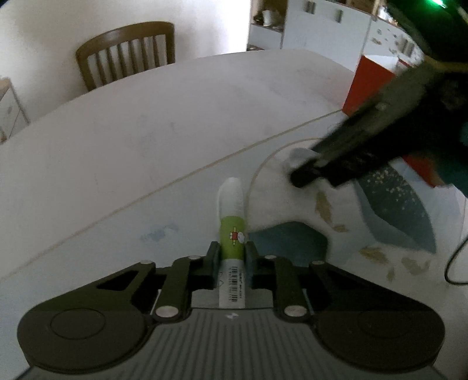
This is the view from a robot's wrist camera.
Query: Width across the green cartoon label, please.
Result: 1.6cm
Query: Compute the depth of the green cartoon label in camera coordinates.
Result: 14.7cm
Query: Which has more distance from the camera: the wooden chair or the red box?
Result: the wooden chair
